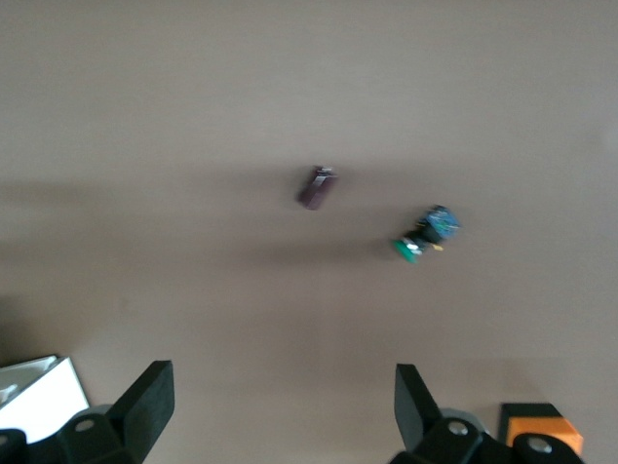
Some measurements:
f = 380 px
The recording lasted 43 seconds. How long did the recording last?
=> The recording lasted 43 seconds.
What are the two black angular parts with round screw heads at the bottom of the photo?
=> They are the fingers of the gripper.
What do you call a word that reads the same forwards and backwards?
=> A palindrome
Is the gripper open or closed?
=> Open
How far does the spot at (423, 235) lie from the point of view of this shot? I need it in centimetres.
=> 47.4 cm
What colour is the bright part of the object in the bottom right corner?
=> Orange
